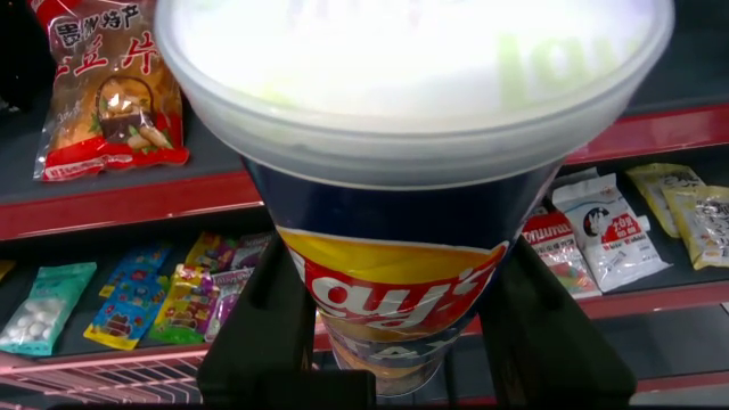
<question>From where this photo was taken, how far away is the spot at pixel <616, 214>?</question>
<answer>726mm</answer>
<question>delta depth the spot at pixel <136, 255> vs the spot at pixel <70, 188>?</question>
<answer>440mm</answer>
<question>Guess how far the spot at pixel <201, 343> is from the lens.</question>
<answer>700mm</answer>
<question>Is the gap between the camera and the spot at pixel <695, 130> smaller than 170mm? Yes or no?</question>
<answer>no</answer>
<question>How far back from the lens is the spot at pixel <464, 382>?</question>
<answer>921mm</answer>
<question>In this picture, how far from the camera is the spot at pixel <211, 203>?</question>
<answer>390mm</answer>
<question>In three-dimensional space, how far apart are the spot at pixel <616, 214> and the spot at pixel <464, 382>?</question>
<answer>524mm</answer>
